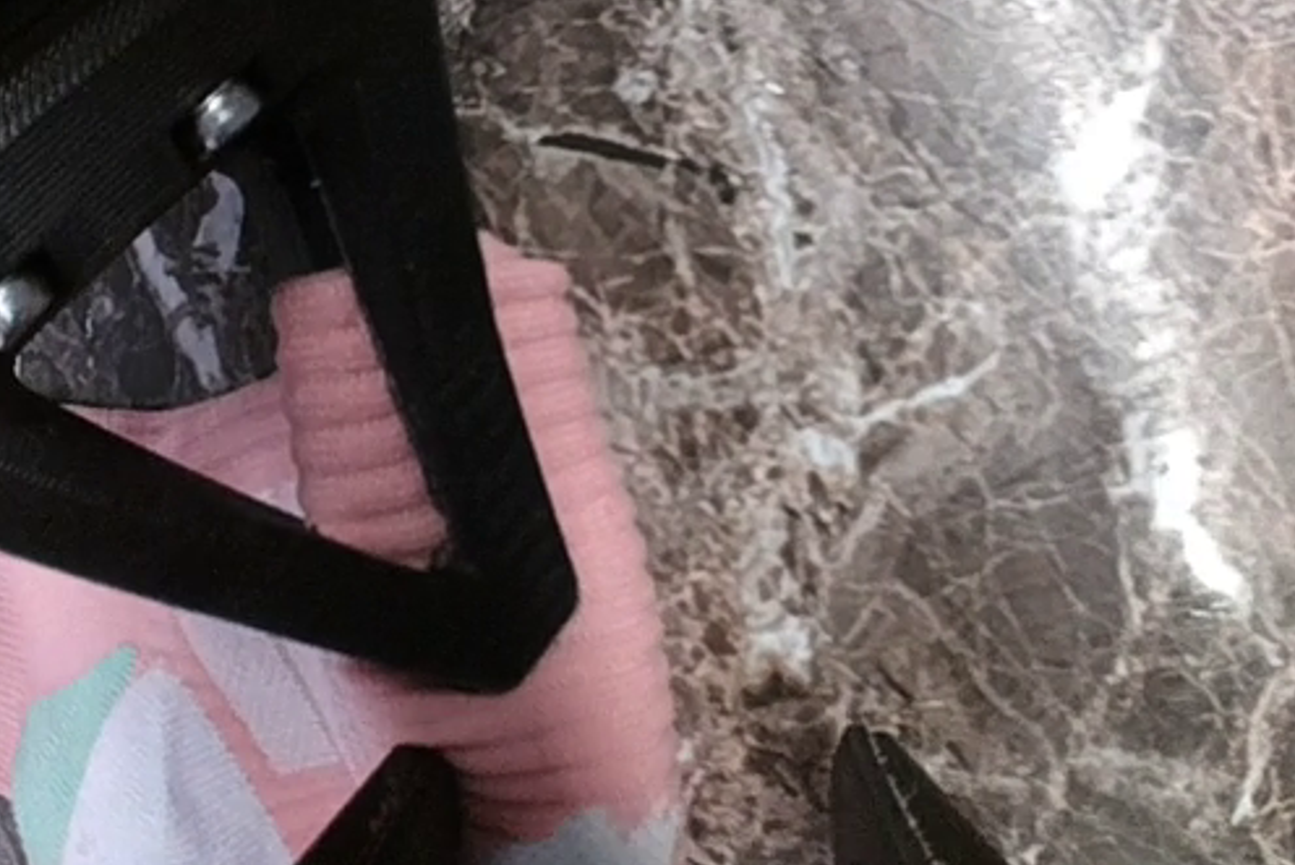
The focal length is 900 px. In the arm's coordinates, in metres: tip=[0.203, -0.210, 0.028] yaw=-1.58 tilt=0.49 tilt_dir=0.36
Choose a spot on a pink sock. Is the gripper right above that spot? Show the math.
Pink sock: at (173, 753)
Where the gripper would land: (652, 769)
Error right in the picture ~ -0.070 m
Error up in the picture ~ -0.009 m
Picture right, in the arm's axes = (cos(yaw), sin(yaw)) = (cos(-1.58), sin(-1.58)) = (-0.009, -1.000)
Picture up, in the arm's axes = (-sin(yaw), cos(yaw)) = (1.000, -0.009)
Move = error right * picture right + error up * picture up = -0.070 * (-0.009, -1.000) + (-0.009) * (1.000, -0.009) = (-0.008, 0.070) m
New position = tip + move = (0.203, -0.210) + (-0.008, 0.070) = (0.195, -0.140) m
Length of the move = sqrt((-0.008)**2 + 0.070**2) = 0.070 m
Lined up (within 0.02 m)? 0.070 >= 0.02, so no
